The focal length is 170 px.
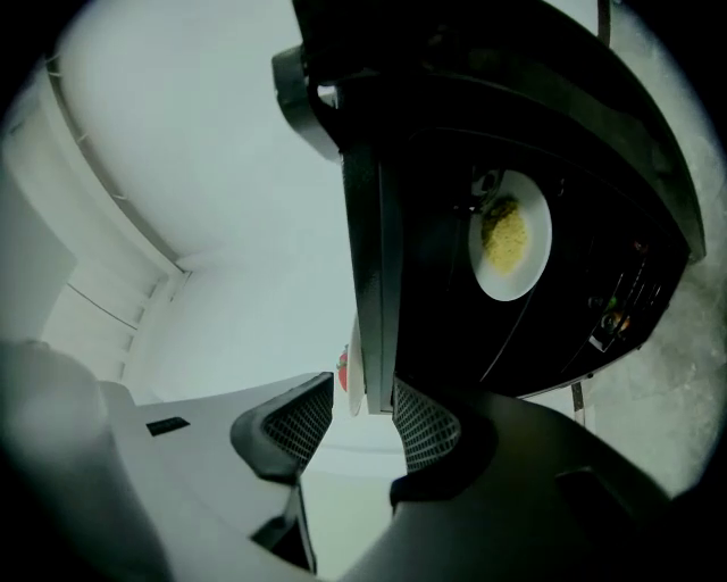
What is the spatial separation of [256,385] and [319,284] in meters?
0.568

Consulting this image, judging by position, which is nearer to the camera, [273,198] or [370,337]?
[370,337]

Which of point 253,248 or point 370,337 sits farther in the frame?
point 253,248

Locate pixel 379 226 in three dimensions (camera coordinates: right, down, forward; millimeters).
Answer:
(12, -43, 111)

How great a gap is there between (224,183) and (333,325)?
897 mm

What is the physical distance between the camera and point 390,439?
49.6 centimetres

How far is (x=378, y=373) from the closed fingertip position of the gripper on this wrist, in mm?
91

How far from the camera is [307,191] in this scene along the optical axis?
0.702 metres

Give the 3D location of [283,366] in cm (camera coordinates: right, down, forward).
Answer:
(-34.4, 33.4, 67.2)

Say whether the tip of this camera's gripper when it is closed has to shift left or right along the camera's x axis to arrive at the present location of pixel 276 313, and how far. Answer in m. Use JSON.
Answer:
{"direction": "left", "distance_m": 0.426}

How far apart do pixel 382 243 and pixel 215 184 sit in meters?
1.058

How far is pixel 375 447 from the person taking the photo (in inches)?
19.18

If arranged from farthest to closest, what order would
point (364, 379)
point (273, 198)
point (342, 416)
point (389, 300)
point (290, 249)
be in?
1. point (290, 249)
2. point (273, 198)
3. point (342, 416)
4. point (364, 379)
5. point (389, 300)

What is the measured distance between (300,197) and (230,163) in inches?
15.15

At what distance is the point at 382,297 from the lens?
0.137 m

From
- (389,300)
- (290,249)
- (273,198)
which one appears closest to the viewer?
(389,300)

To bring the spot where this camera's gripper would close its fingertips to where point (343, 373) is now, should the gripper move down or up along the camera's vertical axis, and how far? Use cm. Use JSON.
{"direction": "down", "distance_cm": 5.5}

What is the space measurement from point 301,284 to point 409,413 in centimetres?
87.0

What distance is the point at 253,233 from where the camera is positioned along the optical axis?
893 millimetres

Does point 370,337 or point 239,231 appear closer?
point 370,337

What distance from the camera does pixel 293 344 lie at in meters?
0.715

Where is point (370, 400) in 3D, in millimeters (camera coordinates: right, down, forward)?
(12, 158, 220)

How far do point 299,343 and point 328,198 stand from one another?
26.46 inches

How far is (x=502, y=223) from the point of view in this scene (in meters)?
0.162

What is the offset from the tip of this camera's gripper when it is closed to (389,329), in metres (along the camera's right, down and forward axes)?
(0.030, -0.018, 0.042)

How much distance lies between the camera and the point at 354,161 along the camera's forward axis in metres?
0.093

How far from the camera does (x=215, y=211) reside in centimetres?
76.4
